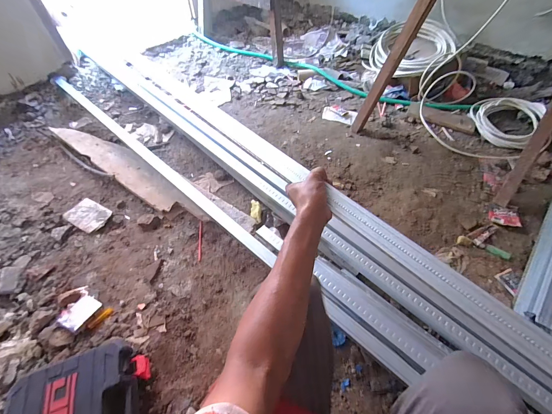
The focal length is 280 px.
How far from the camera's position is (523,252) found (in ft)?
2.743

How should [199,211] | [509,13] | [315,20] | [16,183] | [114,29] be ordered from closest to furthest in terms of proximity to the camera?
1. [199,211]
2. [16,183]
3. [509,13]
4. [114,29]
5. [315,20]

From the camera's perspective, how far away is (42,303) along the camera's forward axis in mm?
773

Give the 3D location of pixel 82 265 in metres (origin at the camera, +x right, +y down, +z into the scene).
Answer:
(-0.592, 0.180, 0.848)

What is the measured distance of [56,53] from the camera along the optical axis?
1411 mm

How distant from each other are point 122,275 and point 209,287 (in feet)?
0.879

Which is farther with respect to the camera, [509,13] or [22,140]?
[509,13]

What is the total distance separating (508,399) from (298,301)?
23.9 centimetres

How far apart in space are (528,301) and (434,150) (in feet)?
2.111

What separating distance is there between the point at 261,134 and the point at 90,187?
2.339ft

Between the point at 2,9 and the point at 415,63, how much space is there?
1876mm

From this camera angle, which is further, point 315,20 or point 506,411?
point 315,20

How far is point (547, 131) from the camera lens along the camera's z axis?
0.797 meters

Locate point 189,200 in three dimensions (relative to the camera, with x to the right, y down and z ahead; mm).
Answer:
(-301, -22, 961)

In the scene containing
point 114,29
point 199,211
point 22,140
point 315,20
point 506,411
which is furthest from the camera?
point 315,20

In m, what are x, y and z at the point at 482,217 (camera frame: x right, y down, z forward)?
(0.709, 0.035, 0.951)

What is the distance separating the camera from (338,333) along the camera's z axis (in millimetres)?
718

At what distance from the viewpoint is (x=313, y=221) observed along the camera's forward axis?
1.361 feet

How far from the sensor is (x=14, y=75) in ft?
4.318

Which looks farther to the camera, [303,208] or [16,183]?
[16,183]

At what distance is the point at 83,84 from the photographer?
1471 mm

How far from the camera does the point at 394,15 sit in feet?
5.382

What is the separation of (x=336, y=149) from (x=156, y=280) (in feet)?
2.767
